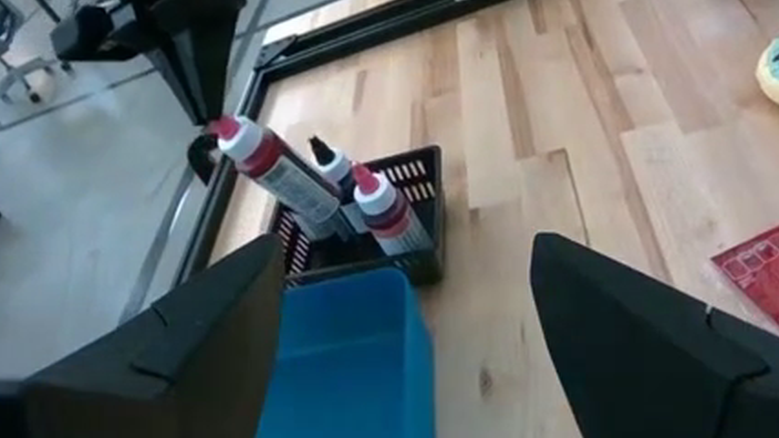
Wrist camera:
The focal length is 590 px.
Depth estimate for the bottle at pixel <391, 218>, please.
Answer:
It's about 17 in away.
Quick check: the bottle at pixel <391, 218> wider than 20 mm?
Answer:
Yes
